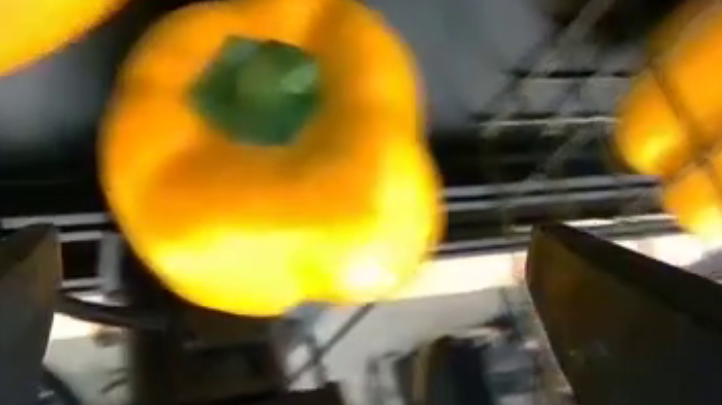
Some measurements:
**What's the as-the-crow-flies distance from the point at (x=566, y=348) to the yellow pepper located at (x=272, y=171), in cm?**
6.9 cm

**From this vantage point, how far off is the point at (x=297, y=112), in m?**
0.147 m

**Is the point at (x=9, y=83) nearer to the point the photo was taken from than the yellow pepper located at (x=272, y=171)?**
no

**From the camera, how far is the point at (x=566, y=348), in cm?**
10.5 cm

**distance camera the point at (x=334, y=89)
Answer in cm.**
15.0 cm

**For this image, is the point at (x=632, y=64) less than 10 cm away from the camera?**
no

